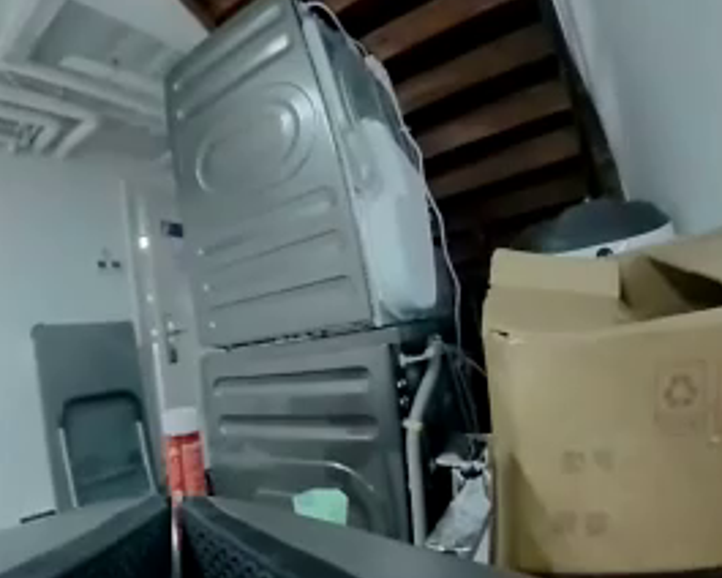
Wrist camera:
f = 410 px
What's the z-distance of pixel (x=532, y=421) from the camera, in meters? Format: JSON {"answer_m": 0.5}
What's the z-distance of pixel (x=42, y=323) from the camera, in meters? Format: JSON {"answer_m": 1.7}
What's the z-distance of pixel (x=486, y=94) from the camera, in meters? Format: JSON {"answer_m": 1.9}
